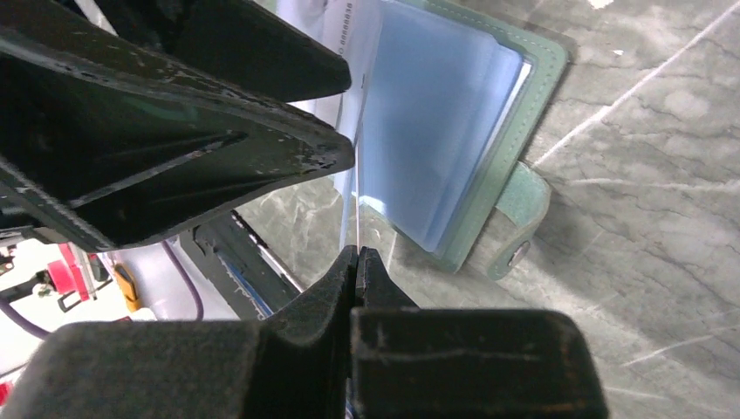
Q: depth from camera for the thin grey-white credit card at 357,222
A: Somewhere near 21 centimeters.
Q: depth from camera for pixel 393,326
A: Somewhere near 3 centimeters.
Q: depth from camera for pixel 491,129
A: Somewhere near 14 centimeters.
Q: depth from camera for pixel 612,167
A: Somewhere near 12 centimeters.
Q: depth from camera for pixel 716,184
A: Somewhere near 11 centimeters.
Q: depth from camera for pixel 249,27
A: Somewhere near 13 centimeters.
